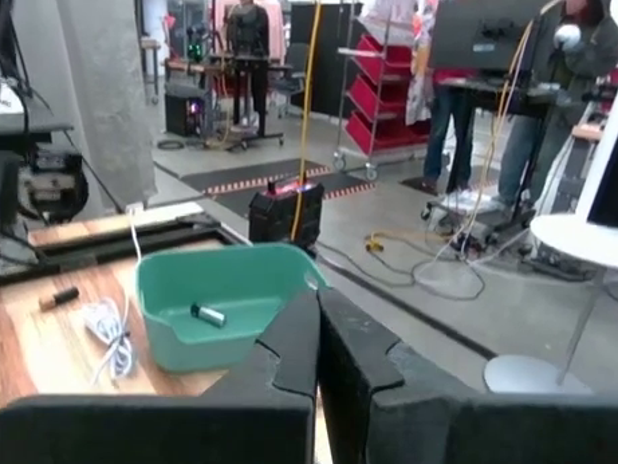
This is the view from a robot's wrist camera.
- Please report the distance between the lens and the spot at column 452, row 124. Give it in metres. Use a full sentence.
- By my estimate, the spot at column 452, row 124 is 3.61 meters from the camera.
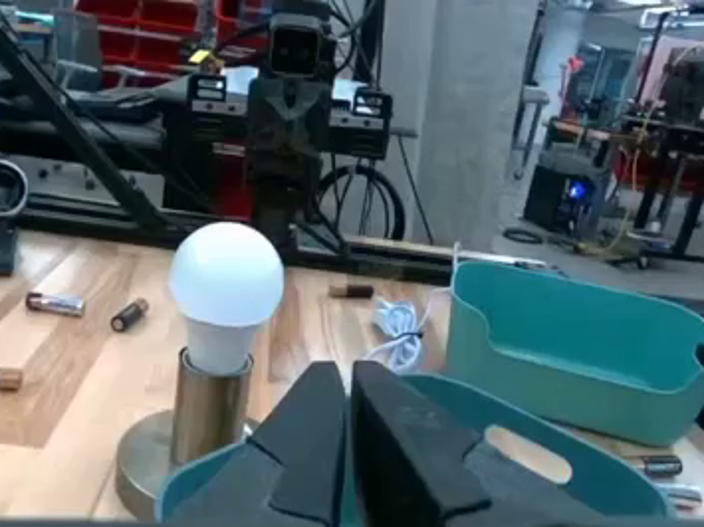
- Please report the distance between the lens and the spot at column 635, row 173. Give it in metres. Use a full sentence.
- By my estimate, the spot at column 635, row 173 is 4.93 meters from the camera.
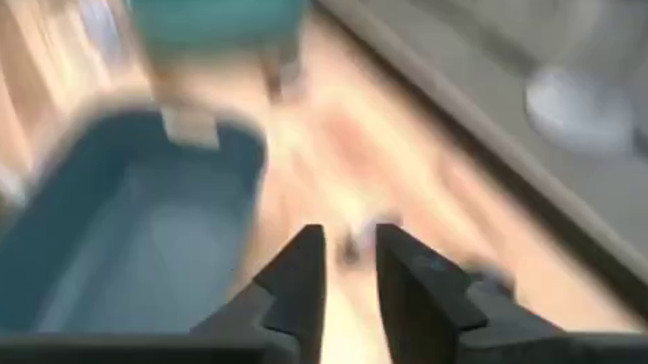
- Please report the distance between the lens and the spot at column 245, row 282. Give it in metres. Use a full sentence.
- By my estimate, the spot at column 245, row 282 is 0.33 meters from the camera.
